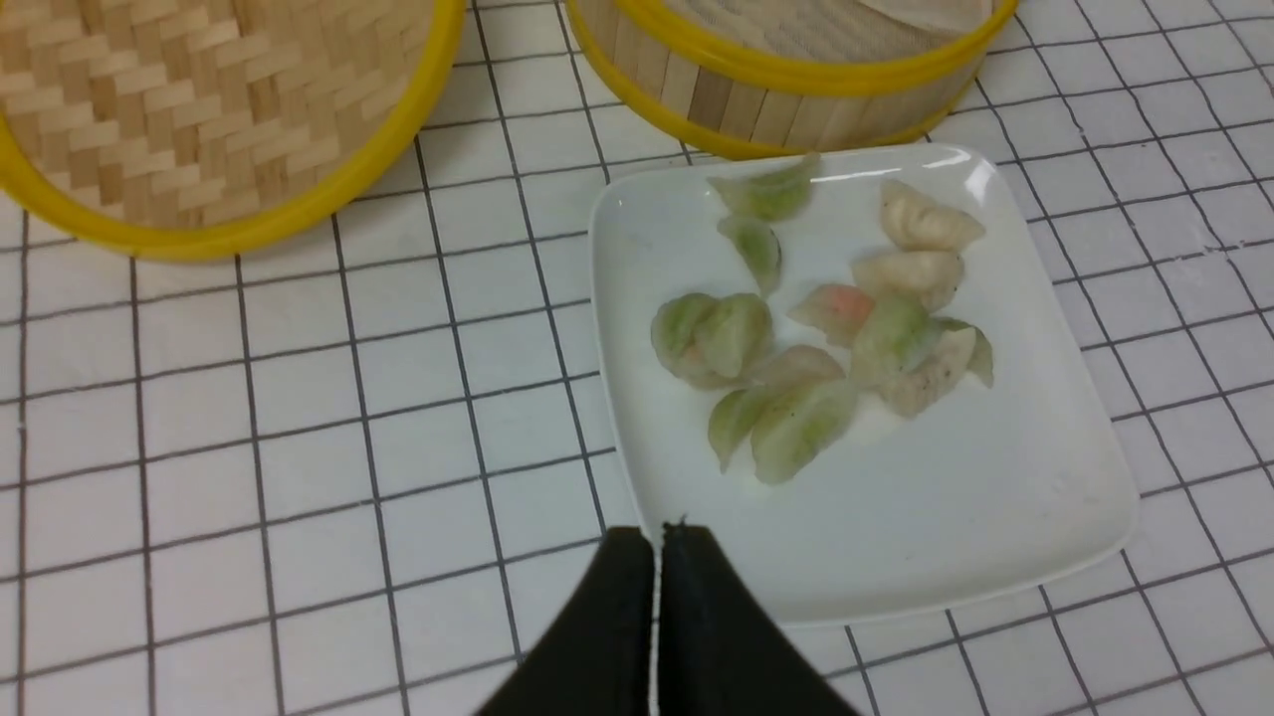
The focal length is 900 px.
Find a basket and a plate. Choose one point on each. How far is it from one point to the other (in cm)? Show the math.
Basket: at (749, 102), depth: about 45.7 cm
Plate: at (957, 505), depth: about 42.3 cm
Difference in the image plane: about 22.1 cm
Depth difference = 45.7 - 42.3 = 3.4 cm
Total distance = sqrt(difference in the image plane^2 + depth difference^2) = sqrt(22.1^2 + 3.4^2) = 22.4 cm
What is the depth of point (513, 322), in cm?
44.3
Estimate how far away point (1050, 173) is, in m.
0.52
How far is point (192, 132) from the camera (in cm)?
45.4
